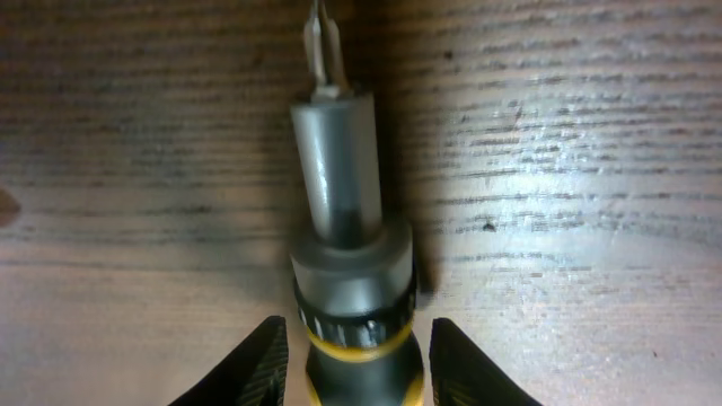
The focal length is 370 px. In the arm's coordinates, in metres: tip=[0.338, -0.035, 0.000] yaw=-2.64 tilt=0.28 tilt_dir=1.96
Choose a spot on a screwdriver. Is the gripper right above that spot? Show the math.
Screwdriver: at (337, 193)
Where the gripper would land: (356, 336)
Error right in the picture ~ -0.003 m
Error up in the picture ~ 0.048 m
Picture right, in the arm's axes = (cos(yaw), sin(yaw)) = (cos(-2.64), sin(-2.64)) = (-0.877, -0.481)
Picture up, in the arm's axes = (-sin(yaw), cos(yaw)) = (0.481, -0.877)
Move = error right * picture right + error up * picture up = -0.003 * (-0.877, -0.481) + 0.048 * (0.481, -0.877) = (0.026, -0.041) m
Goal = tip + move = (0.338, -0.035) + (0.026, -0.041) = (0.364, -0.076) m
Distance to move = sqrt(0.026**2 + (-0.041)**2) = 0.049 m
Lined up (within 0.02 m)? 0.049 >= 0.02, so no
